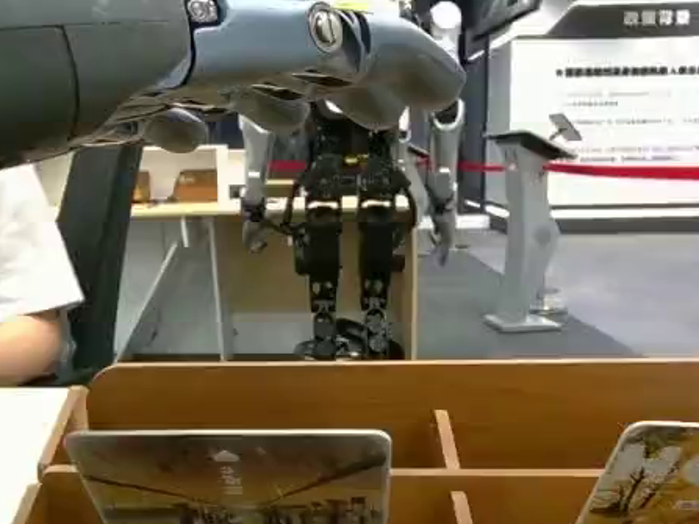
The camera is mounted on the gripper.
Question: depth from camera for the point at (x=341, y=160)
[meters] Round it. Tell me briefly.
Answer: About 2.14 m.

Question: the camera and the point at (x=343, y=229) more than 1 m apart?
Answer: yes

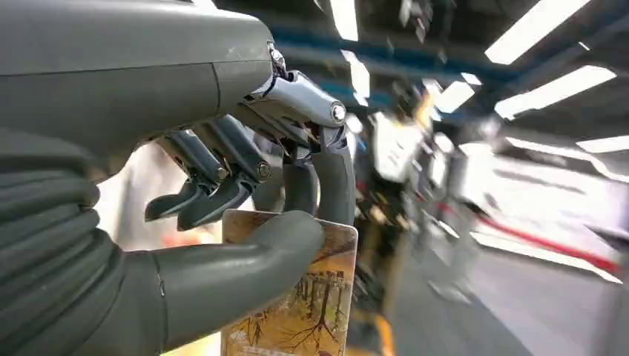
Question: depth from camera for the point at (x=371, y=194)
[meters] Round it. Tell me briefly.
Answer: About 2.09 m.

